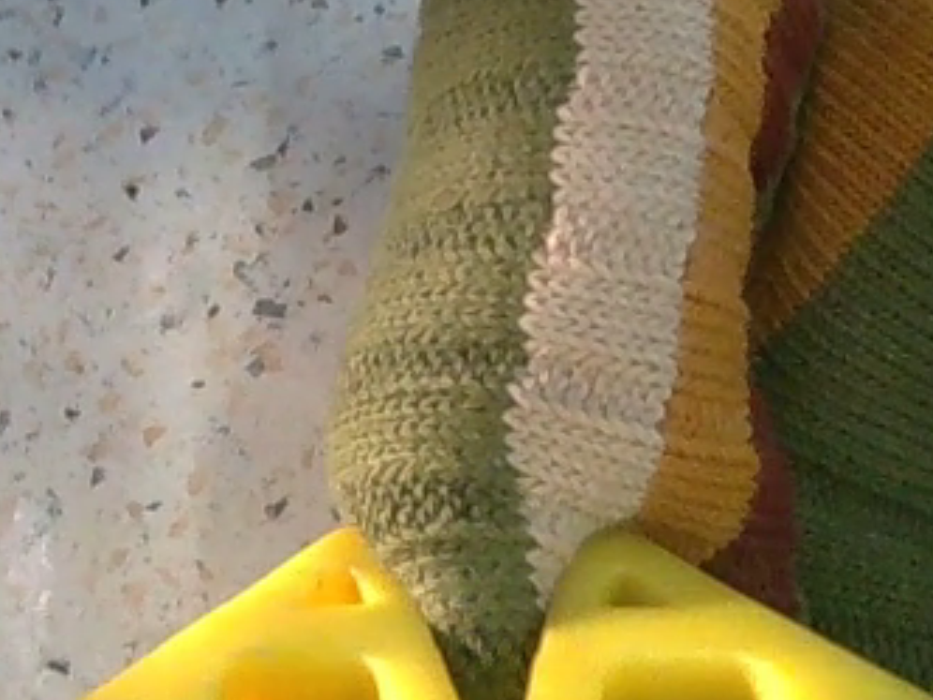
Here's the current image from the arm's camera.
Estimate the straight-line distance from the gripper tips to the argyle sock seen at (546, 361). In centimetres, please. 2.6 cm.
